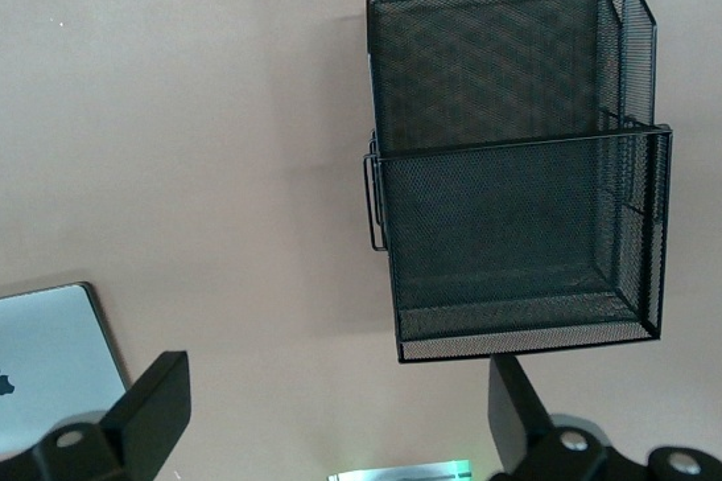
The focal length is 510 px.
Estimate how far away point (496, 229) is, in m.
0.598
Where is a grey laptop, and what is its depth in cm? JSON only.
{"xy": [36, 365], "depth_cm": 64.1}
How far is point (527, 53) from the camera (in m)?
0.549
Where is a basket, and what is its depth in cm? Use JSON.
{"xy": [516, 163], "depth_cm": 57.8}
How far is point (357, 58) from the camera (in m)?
0.553
